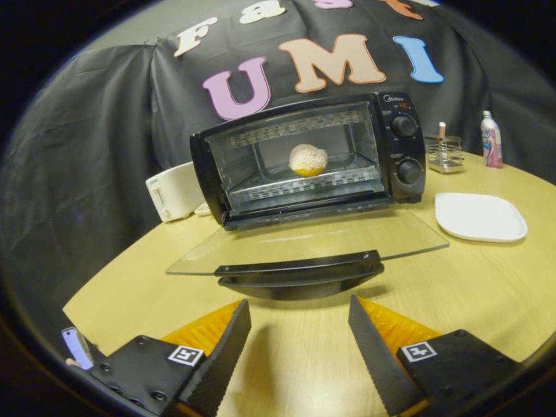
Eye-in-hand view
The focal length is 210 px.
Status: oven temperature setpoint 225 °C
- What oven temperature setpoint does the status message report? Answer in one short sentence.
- The oven temperature setpoint is 225 °C.
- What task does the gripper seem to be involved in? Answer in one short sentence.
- It seems to be putting food into a toaster oven or taking it out.
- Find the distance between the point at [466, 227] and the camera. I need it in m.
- ~0.170m
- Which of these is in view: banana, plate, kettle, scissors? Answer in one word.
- Plate
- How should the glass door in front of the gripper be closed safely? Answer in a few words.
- Lift gently by its handle.
